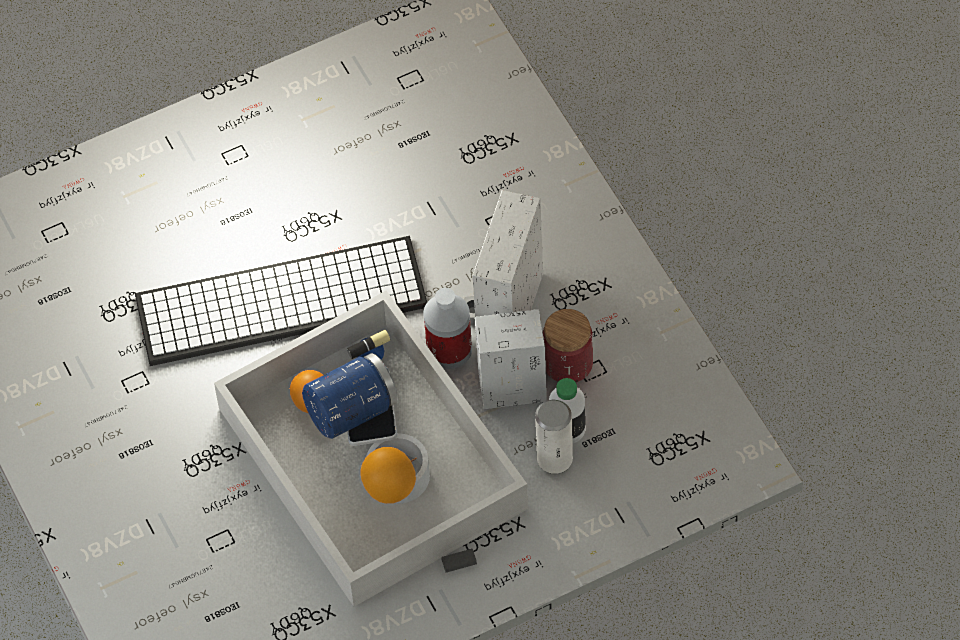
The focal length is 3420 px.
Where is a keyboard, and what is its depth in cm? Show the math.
Location: (275, 300)
Opposite edges: (142, 329), (418, 271)
Span in the image = sqrt((418 - 142)^2 + (329 - 271)^2) = 282 px
Physical span ≈ 43.3 cm
Distance from the camera = focal length * physical span / span in the image = 3420 * 43.3 / 282 = 525.1 cm
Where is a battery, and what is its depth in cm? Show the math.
Location: (368, 344)
Opposite edges: (349, 353), (388, 334)
Span in the image = sqrt((388 - 349)^2 + (353 - 334)^2) = 43 px
Physical span ≈ 6.5 cm
Distance from the camera = focal length * physical span / span in the image = 3420 * 6.5 / 43 = 517.0 cm
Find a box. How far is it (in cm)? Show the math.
Location: (510, 257)
Opposite edges: (494, 313), (533, 197)
Span in the image = sqrt((533 - 494)^2 + (313 - 197)^2) = 122 px
Physical span ≈ 18.2 cm
Distance from the camera = focal length * physical span / span in the image = 3420 * 18.2 / 122 = 510.2 cm
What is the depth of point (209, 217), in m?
5.343
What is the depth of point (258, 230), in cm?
532.6
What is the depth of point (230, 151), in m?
5.409
